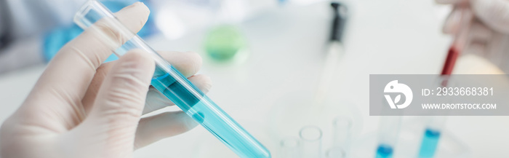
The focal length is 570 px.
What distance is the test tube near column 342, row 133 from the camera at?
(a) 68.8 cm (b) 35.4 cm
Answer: (a) 68.8 cm
